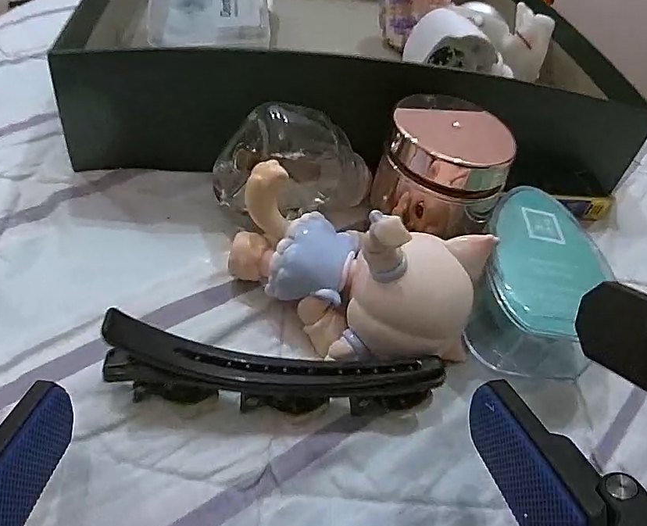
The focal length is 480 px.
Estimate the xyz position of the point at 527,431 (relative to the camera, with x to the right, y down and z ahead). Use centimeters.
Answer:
(4.2, 3.4, 8.8)

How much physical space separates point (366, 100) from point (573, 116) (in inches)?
3.87

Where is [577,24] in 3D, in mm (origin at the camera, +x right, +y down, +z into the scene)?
(894, -789, 1332)

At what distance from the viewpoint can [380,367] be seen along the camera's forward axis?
13.0 centimetres

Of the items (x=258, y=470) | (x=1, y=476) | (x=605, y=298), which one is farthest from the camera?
(x=258, y=470)

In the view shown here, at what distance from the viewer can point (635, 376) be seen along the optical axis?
8.5 centimetres

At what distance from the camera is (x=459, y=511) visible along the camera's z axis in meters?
0.121

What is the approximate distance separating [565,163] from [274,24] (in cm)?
19.4

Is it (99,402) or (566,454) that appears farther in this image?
(99,402)

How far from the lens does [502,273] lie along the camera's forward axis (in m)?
0.145

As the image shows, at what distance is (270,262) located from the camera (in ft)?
0.465

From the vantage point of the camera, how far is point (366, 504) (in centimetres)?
11.9

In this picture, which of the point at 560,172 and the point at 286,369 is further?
the point at 560,172

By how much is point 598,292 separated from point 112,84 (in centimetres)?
16.1

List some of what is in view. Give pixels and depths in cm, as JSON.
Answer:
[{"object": "pig doll", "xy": [357, 279], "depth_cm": 13.8}, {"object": "black hair clip", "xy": [271, 370], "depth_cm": 12.5}, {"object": "teal oval case", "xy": [541, 271], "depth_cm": 14.8}, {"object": "rose-gold jar", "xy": [447, 169], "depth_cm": 14.4}, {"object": "dark green box", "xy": [318, 99], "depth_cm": 16.7}]

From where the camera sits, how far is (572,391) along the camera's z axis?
152 mm

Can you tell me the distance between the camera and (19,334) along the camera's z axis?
126 millimetres

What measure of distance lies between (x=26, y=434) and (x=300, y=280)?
0.087 metres
